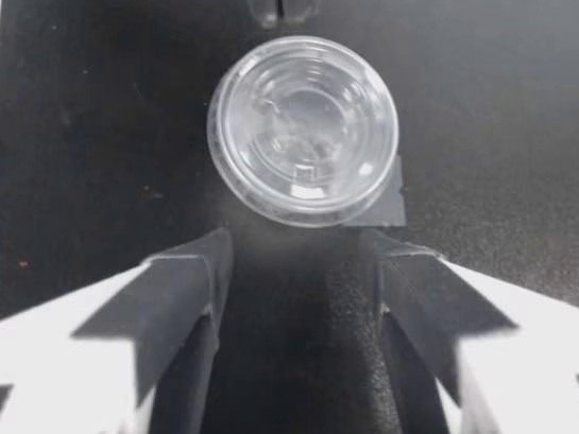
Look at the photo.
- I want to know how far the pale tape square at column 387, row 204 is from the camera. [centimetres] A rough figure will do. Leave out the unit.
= 18
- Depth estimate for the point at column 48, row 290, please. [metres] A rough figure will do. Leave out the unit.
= 0.16
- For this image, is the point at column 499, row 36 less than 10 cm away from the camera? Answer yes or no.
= no
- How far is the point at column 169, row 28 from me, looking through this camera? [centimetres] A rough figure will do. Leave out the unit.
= 19
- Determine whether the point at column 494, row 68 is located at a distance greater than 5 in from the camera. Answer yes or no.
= yes
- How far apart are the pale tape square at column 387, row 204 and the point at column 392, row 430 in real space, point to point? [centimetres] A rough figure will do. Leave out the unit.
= 6
